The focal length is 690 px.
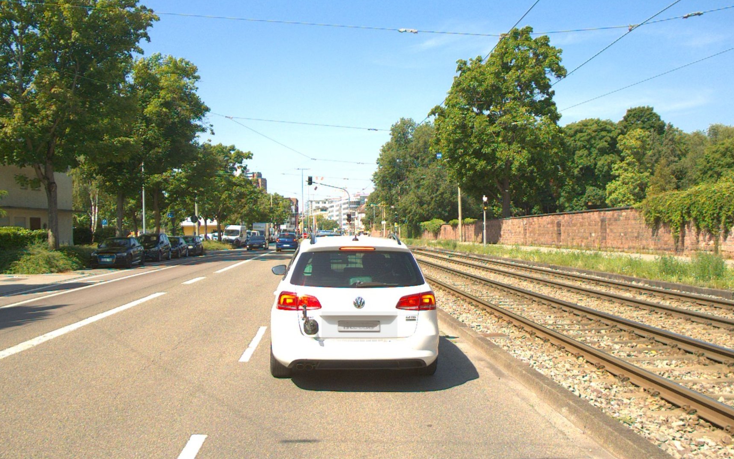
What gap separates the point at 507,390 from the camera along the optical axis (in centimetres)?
669

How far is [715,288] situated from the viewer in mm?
15131

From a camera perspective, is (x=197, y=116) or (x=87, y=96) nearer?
(x=87, y=96)

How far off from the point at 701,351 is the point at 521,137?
45.1 metres

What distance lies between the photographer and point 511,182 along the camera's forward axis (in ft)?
202

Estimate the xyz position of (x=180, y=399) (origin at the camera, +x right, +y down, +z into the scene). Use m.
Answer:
(-1.67, 1.45, 6.21)

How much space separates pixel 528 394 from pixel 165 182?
5285 centimetres

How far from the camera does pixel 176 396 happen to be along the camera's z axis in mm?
6369

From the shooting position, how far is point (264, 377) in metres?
7.25

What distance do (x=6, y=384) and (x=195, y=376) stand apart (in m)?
1.86

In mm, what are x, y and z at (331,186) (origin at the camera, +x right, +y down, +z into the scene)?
(-3309, -3778, 64388)

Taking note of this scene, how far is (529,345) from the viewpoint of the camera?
30.0ft

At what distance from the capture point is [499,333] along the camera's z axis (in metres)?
9.94

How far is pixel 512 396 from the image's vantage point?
21.3ft

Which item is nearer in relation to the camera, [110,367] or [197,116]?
[110,367]

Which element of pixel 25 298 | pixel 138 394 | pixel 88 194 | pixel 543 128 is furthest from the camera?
pixel 88 194

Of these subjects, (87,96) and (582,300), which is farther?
(87,96)

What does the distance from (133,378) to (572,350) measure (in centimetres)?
536

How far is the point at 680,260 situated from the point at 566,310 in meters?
6.08

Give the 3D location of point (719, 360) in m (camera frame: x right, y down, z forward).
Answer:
(4.05, 1.43, 7.98)

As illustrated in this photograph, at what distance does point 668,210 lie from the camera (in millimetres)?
28231

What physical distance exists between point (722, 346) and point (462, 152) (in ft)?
157

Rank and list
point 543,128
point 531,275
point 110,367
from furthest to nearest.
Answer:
point 543,128 > point 531,275 > point 110,367
